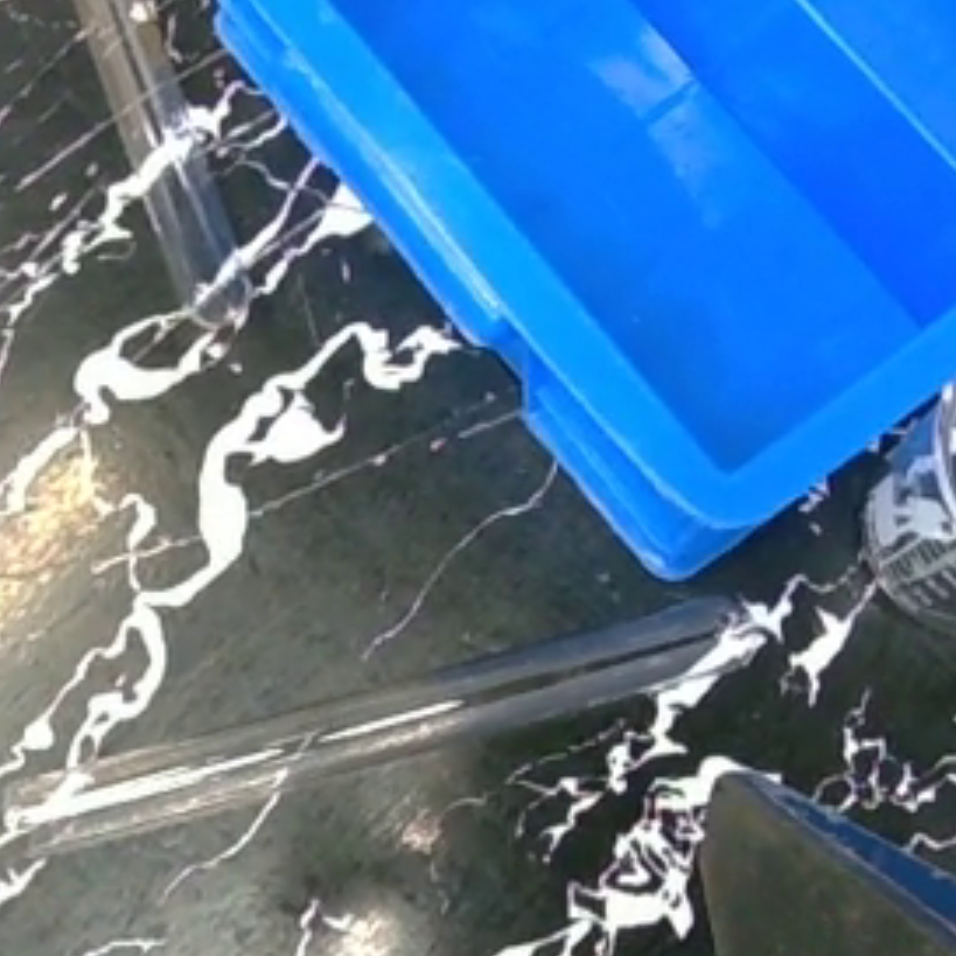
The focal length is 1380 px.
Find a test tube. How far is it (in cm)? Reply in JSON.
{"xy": [131, 793], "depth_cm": 33.5}
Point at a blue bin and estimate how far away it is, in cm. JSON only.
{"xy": [744, 85], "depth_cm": 31.9}
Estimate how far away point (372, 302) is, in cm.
34.4
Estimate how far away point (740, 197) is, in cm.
33.1
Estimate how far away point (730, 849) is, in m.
0.140
